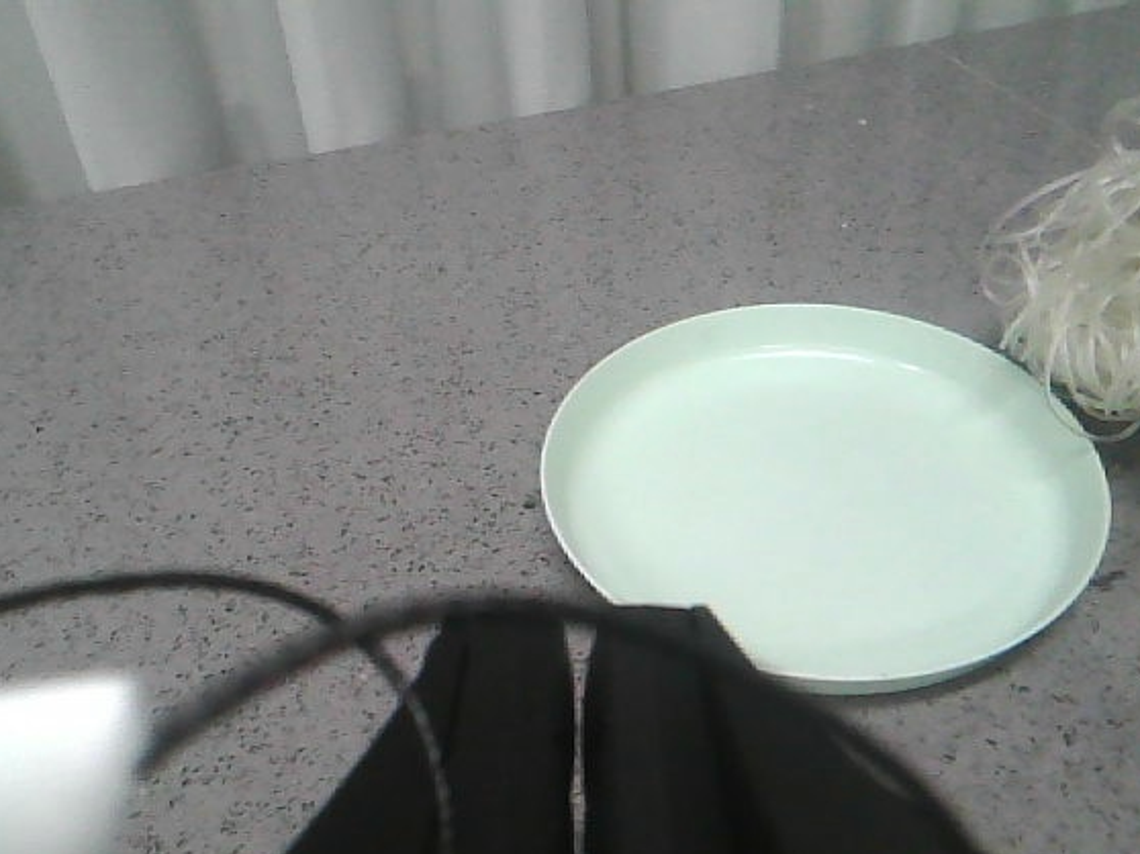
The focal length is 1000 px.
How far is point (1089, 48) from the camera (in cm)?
64.3
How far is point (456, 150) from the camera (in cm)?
59.0
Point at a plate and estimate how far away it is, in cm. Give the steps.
Pixel: (840, 479)
Opposite edges: (583, 376), (1072, 598)
Span in the image = sqrt((1072 - 583)**2 + (598 - 376)**2) = 537 px
Physical span ~ 18.0 cm
Depth = focal length * physical span / span in the image = 1000 * 18.0 / 537 = 33.5 cm
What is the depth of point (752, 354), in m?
0.407
